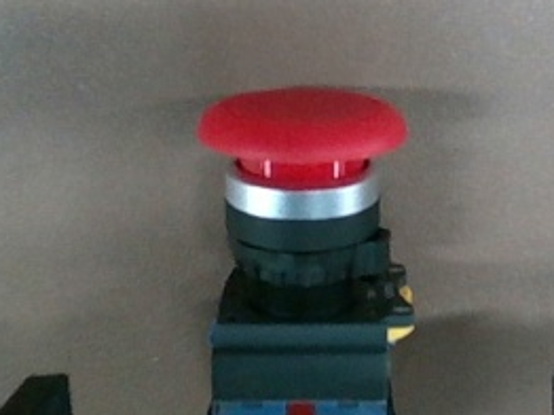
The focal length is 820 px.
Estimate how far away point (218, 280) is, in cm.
17.5
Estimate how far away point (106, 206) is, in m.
0.173
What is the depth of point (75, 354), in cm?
17.8
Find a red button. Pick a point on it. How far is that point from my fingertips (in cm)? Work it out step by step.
Where the fingertips would meet: pixel (312, 386), depth ≈ 16.4 cm
Red button: pixel (288, 136), depth ≈ 14.2 cm
Ahead = object depth - fingertip depth = 14.2 - 16.4 = -2.2 cm
Right of the fingertips ≈ -0.3 cm
Down from the fingertips ≈ -5.1 cm
Distance = √(ahead² + right² + down²) = √((-2.2)² + (-0.3)² + (-5.1)²) = 5.6 cm
